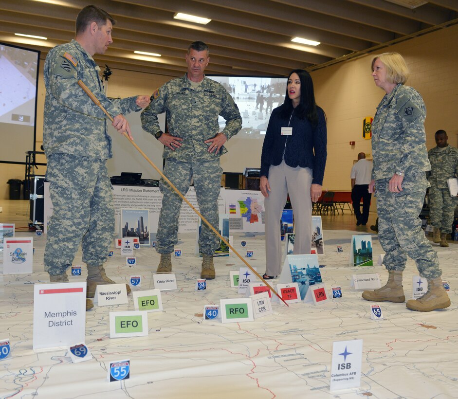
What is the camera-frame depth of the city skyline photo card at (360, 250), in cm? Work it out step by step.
Opposite edges: (362, 234), (362, 266)
True span across the view ~ 28.0 cm
Apparent span = 266 - 234 = 32 px
Focal length ~ 430 px
Depth = focal length * true span / apparent span = 430 * 28.0 / 32 = 376.2 cm
